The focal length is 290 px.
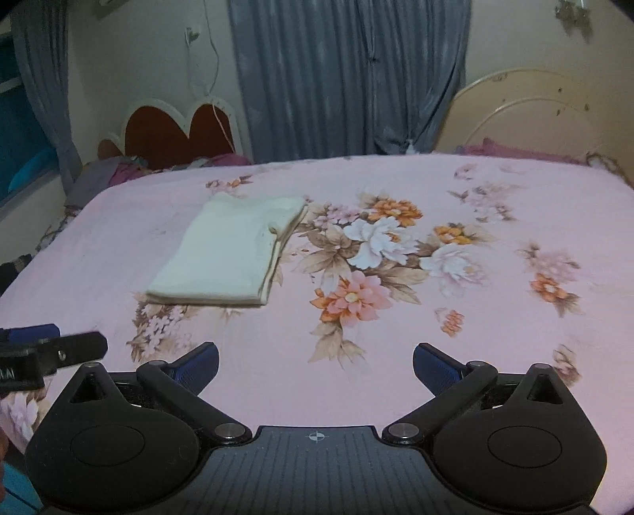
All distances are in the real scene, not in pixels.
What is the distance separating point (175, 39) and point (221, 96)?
0.613m

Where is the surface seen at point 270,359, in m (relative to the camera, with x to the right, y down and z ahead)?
(-0.049, 0.090, 0.300)

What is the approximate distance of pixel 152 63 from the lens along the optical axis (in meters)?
1.491

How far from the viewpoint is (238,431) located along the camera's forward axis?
0.189ft

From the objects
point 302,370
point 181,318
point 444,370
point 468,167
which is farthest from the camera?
point 468,167

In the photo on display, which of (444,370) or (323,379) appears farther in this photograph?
(323,379)

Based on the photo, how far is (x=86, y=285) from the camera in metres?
0.448

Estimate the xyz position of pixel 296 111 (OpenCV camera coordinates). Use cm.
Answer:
(-12.8, -99.4, 162.2)

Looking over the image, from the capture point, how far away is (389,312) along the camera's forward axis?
0.334 m

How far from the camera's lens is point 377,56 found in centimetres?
132.9

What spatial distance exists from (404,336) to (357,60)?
65.49 inches

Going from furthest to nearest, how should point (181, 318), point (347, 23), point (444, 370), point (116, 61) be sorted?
point (116, 61), point (347, 23), point (181, 318), point (444, 370)

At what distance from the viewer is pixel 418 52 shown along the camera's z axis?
128.0 centimetres

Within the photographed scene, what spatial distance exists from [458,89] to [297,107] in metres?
0.999

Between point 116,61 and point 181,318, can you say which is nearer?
point 181,318

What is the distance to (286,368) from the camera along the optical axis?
28.8 centimetres

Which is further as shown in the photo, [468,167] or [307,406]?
[468,167]

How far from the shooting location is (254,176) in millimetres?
709

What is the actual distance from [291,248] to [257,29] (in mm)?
1679

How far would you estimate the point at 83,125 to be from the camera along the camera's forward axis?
169.9cm

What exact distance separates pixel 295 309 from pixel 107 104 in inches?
102.44

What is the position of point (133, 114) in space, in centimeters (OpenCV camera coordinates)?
(-142.4, -123.5, 172.1)

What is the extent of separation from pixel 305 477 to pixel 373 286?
1.103ft
